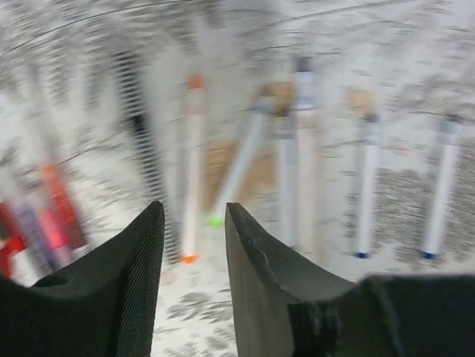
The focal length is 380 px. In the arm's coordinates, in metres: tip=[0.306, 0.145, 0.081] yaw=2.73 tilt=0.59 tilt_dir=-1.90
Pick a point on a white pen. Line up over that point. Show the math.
White pen: pixel (450, 132)
Spot straight below the gripper: (202, 160)
Offset right in the image ≈ 0.139 m
Offset up in the image ≈ 0.016 m
Image right, in the arm's axes = (cos(yaw), sin(yaw)) = (cos(2.73), sin(2.73)) = (-0.916, 0.400)
Image up, in the arm's axes = (-sin(yaw), cos(yaw)) = (-0.400, -0.916)
Move = offset right * image right + offset up * image up = 0.139 * (-0.916, 0.400) + 0.016 * (-0.400, -0.916) = (-0.134, 0.041) m
Target = tip + move = (0.306, 0.145) + (-0.134, 0.041) = (0.172, 0.186) m
Length of the move = sqrt((-0.134)^2 + 0.041^2) = 0.140 m
Already lined up (within 0.02 m)? 0.140 >= 0.02, so no
